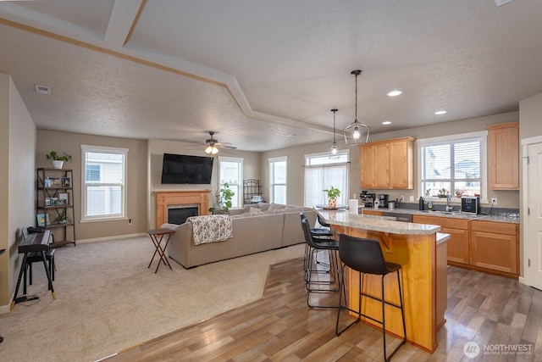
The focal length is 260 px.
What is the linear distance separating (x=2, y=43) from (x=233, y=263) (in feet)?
13.0

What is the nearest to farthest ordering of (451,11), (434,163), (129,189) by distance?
(451,11) < (434,163) < (129,189)

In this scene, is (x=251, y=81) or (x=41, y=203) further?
(x=41, y=203)

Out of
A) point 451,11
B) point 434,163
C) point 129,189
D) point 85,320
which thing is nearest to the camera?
point 451,11

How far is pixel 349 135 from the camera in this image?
248 inches

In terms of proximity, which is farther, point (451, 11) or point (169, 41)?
point (169, 41)

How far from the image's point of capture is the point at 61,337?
2.46 meters

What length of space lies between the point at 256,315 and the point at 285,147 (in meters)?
6.42

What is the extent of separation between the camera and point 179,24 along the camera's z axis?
202 centimetres

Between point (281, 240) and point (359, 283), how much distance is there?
2.98 metres

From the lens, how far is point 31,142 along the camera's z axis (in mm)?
4797

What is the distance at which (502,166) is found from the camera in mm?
4184

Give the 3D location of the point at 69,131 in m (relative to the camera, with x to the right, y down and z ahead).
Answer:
(-4.75, -1.16, 6.04)

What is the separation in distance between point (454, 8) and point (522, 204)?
11.3 feet

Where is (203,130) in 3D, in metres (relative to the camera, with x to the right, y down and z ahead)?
(-1.56, -1.17, 5.91)

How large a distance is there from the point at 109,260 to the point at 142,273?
1195 mm

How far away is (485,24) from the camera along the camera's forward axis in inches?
79.2

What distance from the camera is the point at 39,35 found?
6.99 feet

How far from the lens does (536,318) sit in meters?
2.72

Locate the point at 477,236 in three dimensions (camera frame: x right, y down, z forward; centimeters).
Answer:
(337, 91, 418)

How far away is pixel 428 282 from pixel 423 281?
36 millimetres

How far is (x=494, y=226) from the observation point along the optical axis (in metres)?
4.02

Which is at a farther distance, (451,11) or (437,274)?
(437,274)
